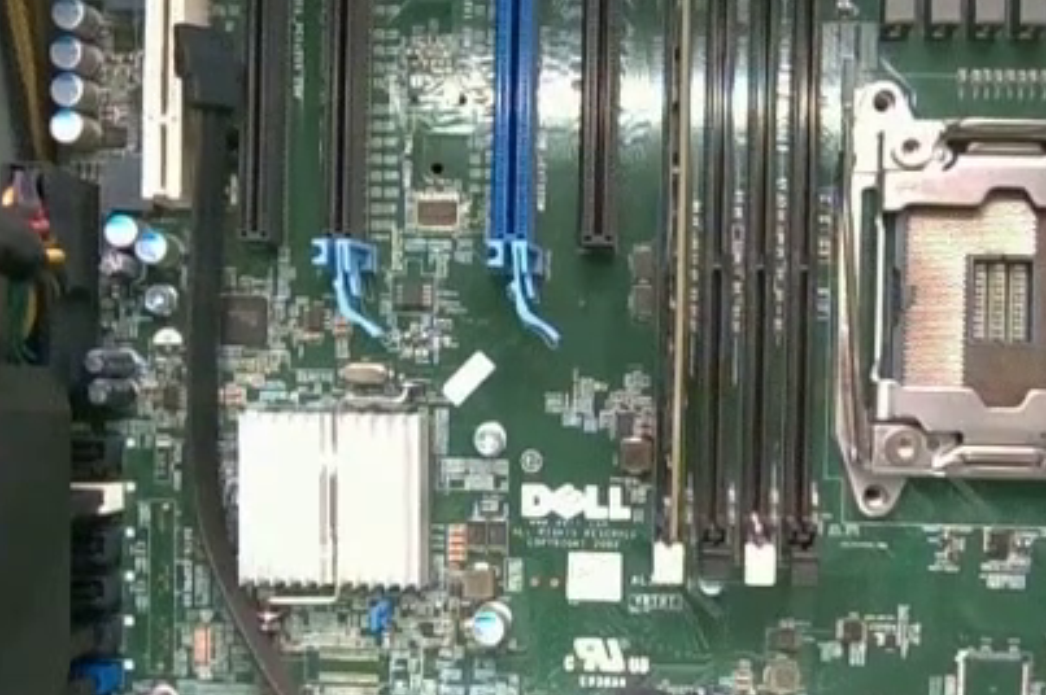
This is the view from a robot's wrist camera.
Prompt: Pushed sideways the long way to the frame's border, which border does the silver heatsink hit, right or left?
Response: Right.

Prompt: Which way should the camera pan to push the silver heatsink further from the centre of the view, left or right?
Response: Right.

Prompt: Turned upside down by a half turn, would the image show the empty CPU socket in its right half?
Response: No.

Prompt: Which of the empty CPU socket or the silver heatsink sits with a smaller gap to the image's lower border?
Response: The silver heatsink.

